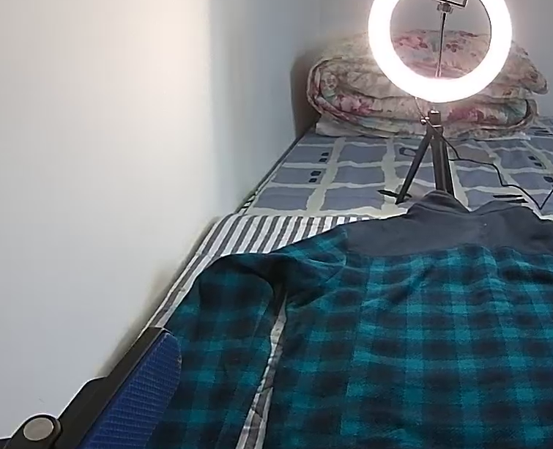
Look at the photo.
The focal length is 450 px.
the spot at pixel 80,123 distance from lens	51 cm
the spot at pixel 23,94 range from camera	41 cm
camera depth of the spot at pixel 388,299	59 cm
lens-to-spot at pixel 516,11 distance	164 cm
distance from the spot at pixel 516,11 to the spot at pixel 455,359	181 cm
the spot at pixel 502,91 vs the spot at pixel 455,359 nearer	The spot at pixel 455,359
